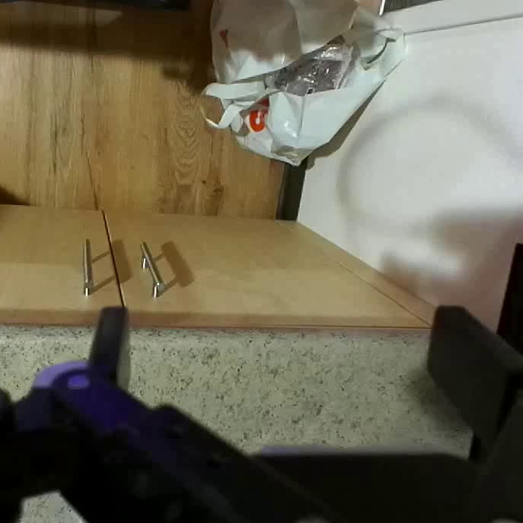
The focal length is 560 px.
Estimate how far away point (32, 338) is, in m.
0.527
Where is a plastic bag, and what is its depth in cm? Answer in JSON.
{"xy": [307, 52], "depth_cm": 92.1}
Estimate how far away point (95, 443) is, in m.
0.099
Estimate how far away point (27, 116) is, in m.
1.264
